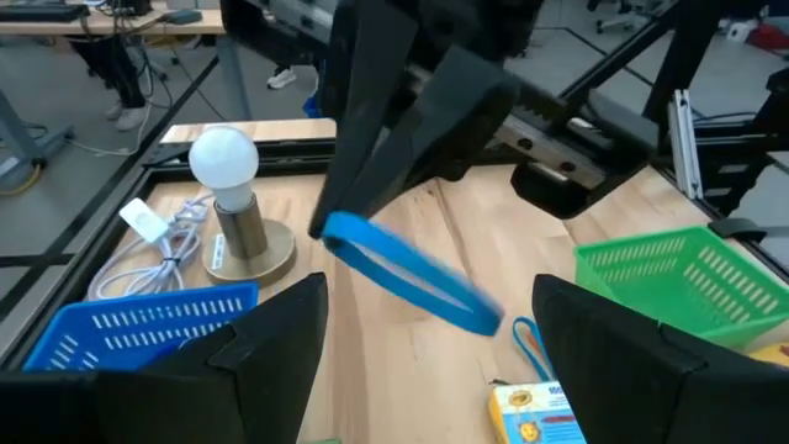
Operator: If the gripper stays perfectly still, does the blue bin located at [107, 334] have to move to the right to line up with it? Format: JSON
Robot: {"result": true}
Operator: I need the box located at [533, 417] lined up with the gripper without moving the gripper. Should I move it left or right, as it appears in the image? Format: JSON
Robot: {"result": "left"}
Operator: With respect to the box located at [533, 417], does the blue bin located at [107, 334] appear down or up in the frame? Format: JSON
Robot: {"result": "up"}
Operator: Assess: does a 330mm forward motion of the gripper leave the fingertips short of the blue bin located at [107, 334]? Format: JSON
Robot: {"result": false}
